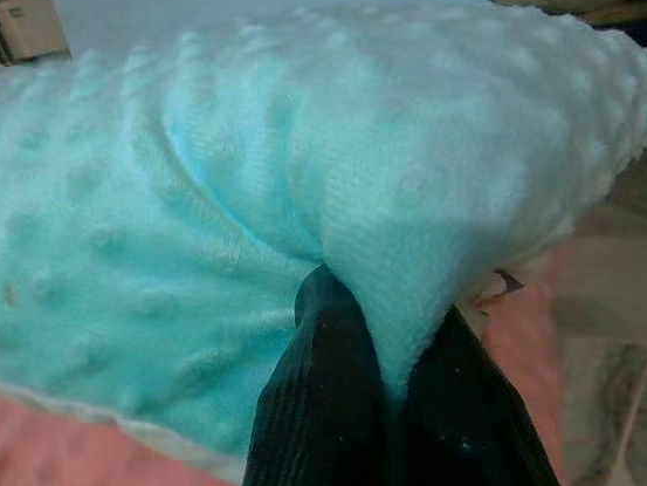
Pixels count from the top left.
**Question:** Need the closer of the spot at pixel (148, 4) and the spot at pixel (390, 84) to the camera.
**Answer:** spot at pixel (390, 84)

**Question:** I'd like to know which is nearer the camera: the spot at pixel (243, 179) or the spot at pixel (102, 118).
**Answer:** spot at pixel (243, 179)

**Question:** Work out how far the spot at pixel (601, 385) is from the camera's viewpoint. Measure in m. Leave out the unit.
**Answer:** 0.696

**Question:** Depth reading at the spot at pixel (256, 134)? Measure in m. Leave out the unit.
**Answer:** 0.100

